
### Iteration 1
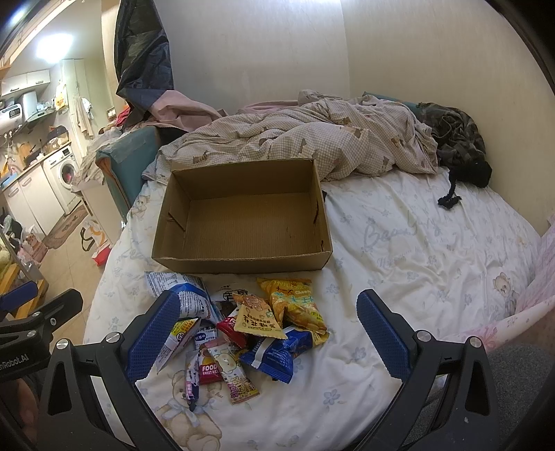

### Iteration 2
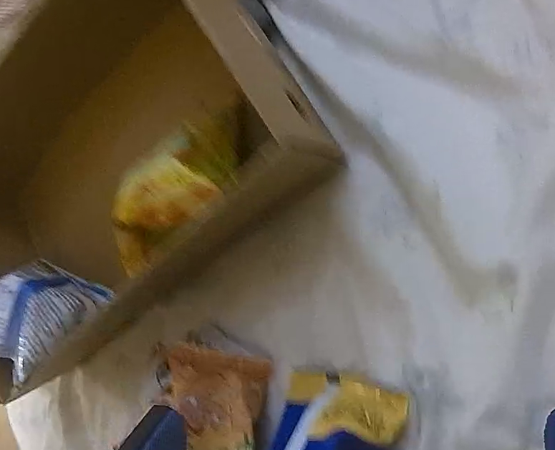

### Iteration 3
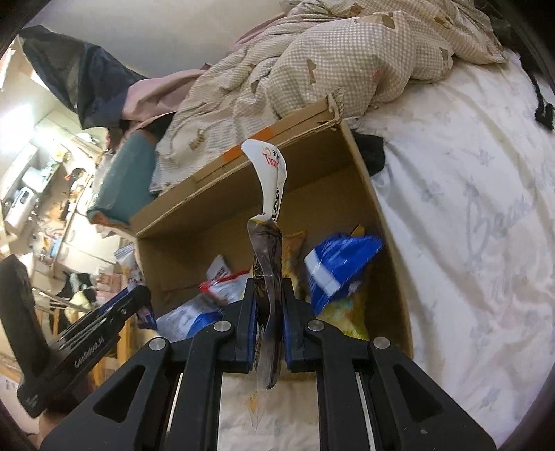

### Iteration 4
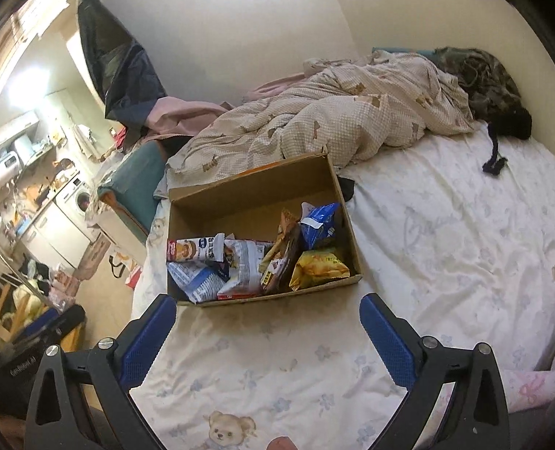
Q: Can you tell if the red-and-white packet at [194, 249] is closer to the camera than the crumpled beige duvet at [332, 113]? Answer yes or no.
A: Yes
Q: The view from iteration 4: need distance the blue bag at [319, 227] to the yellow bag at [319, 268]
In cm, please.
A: 5.3 cm
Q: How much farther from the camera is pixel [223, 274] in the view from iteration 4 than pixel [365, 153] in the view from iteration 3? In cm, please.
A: 10.6 cm
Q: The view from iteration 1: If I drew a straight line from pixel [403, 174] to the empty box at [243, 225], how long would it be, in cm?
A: 55.5 cm
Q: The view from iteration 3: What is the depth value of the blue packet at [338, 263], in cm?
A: 13.6 cm
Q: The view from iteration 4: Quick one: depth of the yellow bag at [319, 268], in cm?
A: 27.9 cm
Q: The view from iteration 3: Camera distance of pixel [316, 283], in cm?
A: 14.2 cm
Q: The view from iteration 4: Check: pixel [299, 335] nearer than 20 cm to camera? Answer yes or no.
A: No
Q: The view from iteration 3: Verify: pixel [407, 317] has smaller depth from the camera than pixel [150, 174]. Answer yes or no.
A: Yes
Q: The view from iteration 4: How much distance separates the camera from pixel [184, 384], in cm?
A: 27.1 cm
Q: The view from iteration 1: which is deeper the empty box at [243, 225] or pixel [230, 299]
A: The empty box at [243, 225]
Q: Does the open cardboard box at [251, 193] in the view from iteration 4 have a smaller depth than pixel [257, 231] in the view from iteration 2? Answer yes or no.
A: No
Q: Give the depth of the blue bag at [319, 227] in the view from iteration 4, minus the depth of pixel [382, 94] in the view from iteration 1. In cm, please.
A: -90.7 cm
